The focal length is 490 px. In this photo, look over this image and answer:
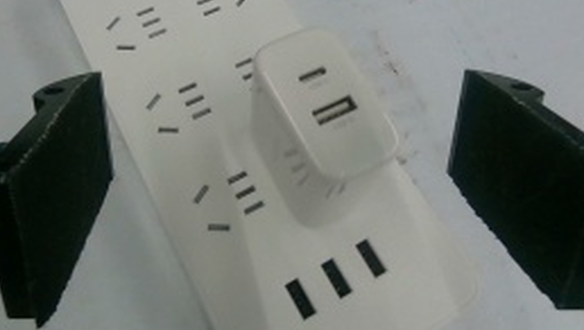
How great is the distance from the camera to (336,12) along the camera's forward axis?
9.74 inches

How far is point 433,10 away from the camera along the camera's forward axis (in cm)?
25.5

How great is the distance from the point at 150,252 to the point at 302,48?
0.341 ft

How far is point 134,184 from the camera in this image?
7.98 inches

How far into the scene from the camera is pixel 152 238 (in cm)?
19.6

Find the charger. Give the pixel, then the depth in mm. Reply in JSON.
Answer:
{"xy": [322, 120], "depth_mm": 135}

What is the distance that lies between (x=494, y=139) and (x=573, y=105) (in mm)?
165

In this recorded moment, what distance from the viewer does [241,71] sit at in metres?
0.195

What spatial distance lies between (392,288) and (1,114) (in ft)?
0.587

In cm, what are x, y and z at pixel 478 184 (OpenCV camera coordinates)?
(4.1, 0.4, 11.4)

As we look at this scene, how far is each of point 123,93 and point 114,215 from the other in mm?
51

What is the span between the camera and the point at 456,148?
12.9 cm

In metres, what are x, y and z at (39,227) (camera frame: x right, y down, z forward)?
(-0.041, 0.010, 0.077)

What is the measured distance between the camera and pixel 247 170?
0.588ft

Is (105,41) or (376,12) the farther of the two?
(376,12)

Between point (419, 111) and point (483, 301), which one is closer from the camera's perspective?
point (483, 301)

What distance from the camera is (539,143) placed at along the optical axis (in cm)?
9.2

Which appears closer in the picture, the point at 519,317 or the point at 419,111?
the point at 519,317
